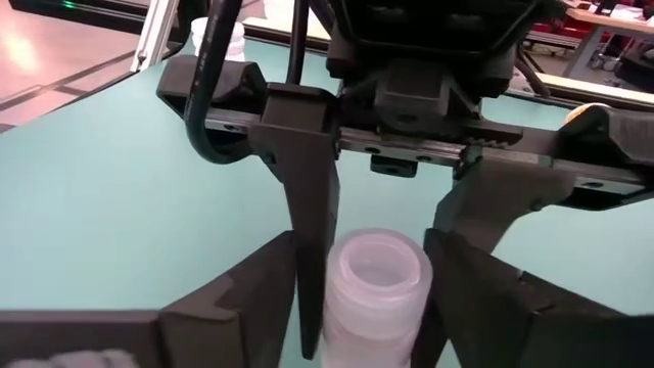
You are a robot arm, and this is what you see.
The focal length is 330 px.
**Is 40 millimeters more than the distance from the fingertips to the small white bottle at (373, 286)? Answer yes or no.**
Yes

